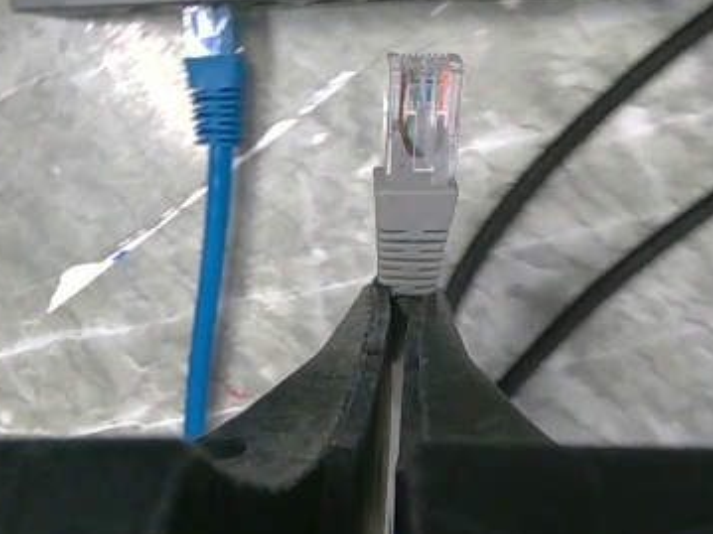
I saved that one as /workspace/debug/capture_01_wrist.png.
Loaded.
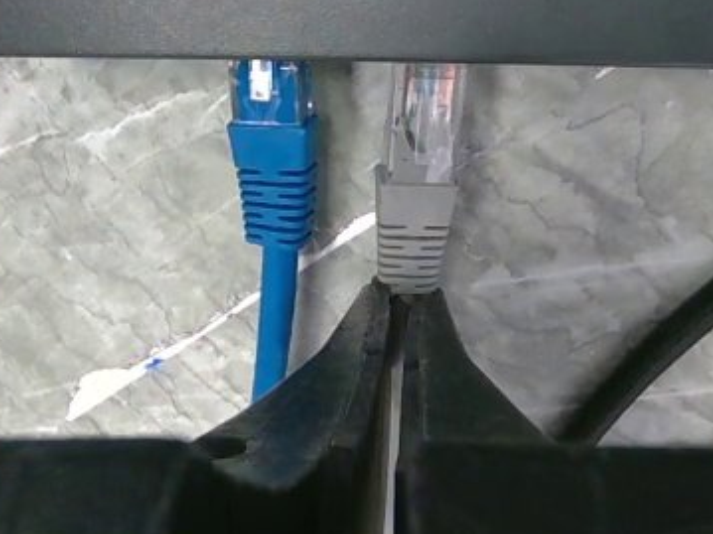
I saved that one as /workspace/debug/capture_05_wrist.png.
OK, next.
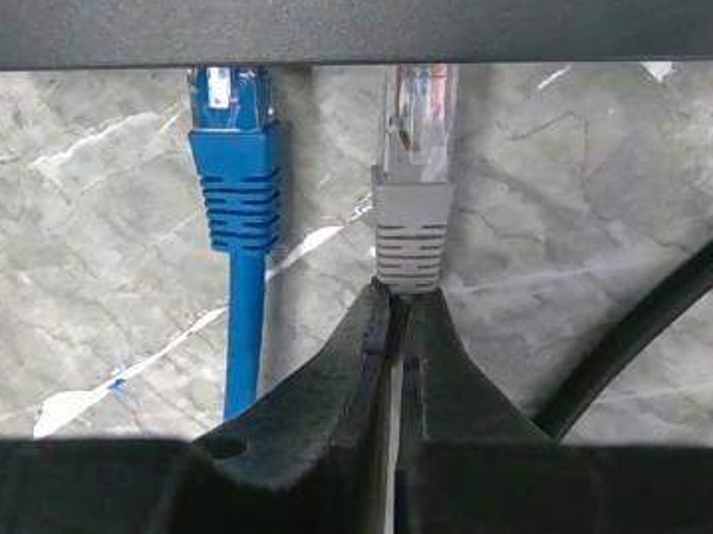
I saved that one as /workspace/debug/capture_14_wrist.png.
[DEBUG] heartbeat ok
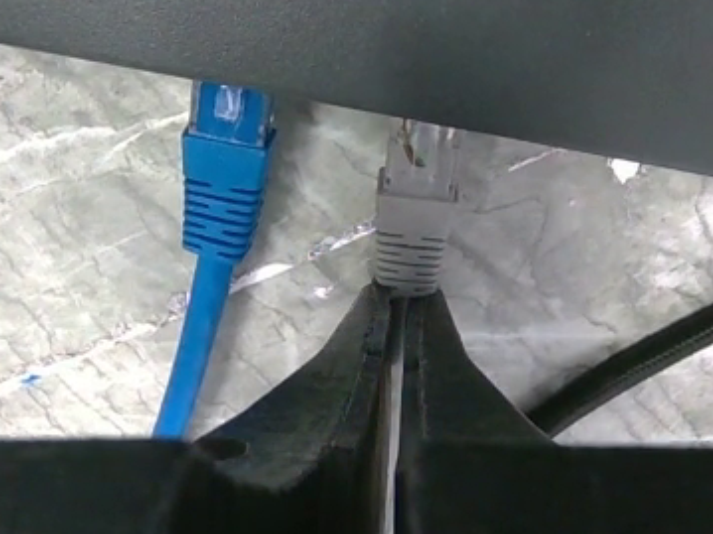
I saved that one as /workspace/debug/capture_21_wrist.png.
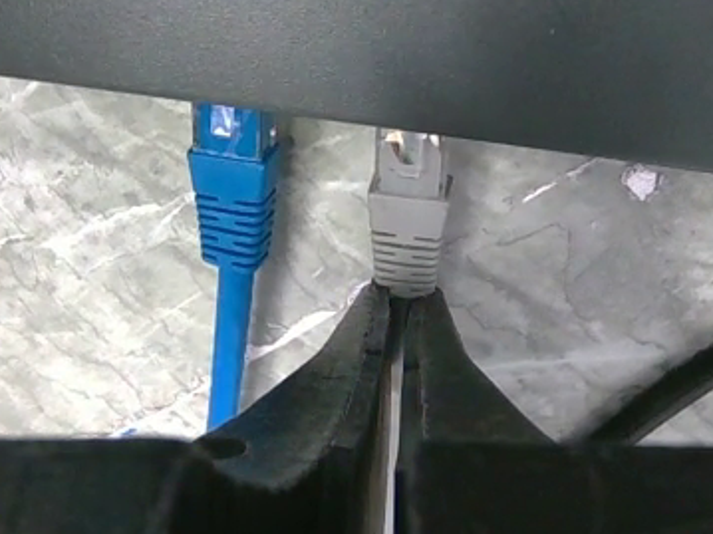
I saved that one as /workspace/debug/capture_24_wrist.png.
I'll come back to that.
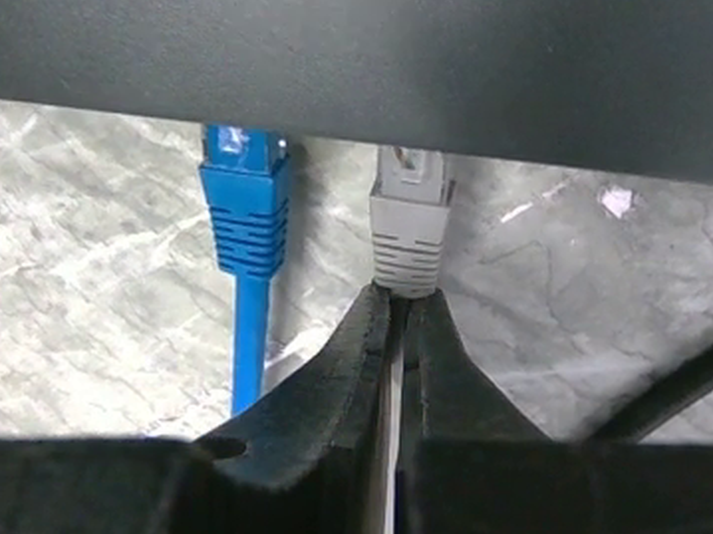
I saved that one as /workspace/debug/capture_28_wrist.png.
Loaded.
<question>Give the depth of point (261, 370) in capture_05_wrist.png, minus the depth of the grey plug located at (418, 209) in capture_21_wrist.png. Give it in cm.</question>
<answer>2.5</answer>
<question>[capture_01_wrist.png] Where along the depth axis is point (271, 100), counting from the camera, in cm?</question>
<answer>20.6</answer>
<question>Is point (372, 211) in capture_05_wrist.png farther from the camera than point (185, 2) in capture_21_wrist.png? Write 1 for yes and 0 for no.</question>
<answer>1</answer>
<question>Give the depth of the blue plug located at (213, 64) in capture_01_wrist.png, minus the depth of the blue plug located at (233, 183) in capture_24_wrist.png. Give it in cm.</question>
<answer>5.7</answer>
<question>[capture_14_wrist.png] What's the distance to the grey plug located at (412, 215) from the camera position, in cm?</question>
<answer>13.0</answer>
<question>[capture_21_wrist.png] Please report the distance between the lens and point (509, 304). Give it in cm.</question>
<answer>15.1</answer>
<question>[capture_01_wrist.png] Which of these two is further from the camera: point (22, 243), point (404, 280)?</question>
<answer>point (22, 243)</answer>
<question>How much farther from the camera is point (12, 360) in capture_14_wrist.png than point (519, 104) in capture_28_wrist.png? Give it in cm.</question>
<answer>6.9</answer>
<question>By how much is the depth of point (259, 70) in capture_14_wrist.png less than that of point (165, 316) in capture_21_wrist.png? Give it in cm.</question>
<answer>3.4</answer>
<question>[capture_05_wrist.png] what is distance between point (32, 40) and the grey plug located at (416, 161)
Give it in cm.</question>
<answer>6.0</answer>
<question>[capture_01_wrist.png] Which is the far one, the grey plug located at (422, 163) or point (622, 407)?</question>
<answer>point (622, 407)</answer>
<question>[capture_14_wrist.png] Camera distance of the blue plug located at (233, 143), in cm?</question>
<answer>12.9</answer>
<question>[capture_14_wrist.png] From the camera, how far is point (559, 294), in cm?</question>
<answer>14.7</answer>
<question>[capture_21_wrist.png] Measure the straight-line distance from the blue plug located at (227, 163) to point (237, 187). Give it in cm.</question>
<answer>0.5</answer>
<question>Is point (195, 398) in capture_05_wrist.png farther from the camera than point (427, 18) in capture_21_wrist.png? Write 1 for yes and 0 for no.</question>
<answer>1</answer>
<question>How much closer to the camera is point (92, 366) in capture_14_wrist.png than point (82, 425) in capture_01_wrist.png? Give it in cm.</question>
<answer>6.4</answer>
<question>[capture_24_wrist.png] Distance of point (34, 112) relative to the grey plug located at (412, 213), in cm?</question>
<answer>7.5</answer>
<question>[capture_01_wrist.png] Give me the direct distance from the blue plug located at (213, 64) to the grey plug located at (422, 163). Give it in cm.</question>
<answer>8.4</answer>
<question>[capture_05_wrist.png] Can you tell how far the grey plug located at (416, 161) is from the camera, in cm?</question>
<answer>12.7</answer>
